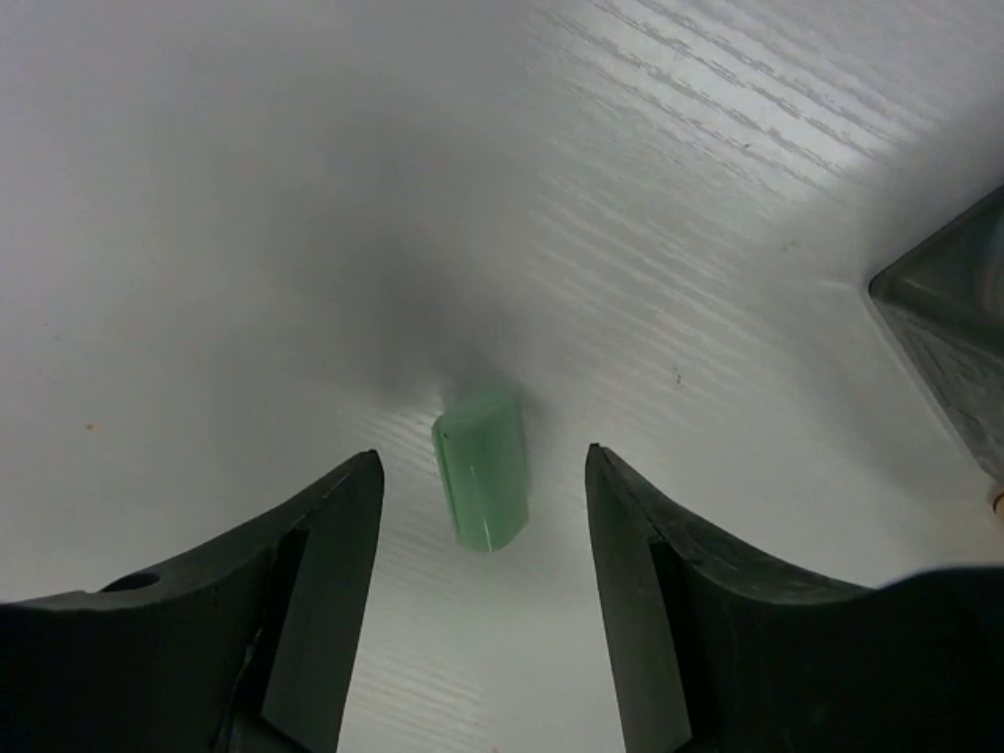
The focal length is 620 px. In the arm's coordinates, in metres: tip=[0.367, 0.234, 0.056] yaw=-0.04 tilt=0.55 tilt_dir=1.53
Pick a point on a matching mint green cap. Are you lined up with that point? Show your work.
Matching mint green cap: at (479, 440)
Where the gripper would land: (484, 446)
Gap right in the picture: about -0.001 m
Gap up in the picture: about 0.002 m
Picture right, in the arm's axes = (cos(yaw), sin(yaw)) = (cos(-0.04), sin(-0.04)) = (0.999, -0.040)
Picture up, in the arm's axes = (-sin(yaw), cos(yaw)) = (0.040, 0.999)
Move = gap right * picture right + gap up * picture up = -0.001 * (0.999, -0.040) + 0.002 * (0.040, 0.999) = (-0.001, 0.002) m
Target = tip + move = (0.367, 0.234) + (-0.001, 0.002) = (0.366, 0.236) m
Distance to move = sqrt((-0.001)^2 + 0.002^2) = 0.002 m
Lined up (within 0.02 m)? 0.002 < 0.02, so yes
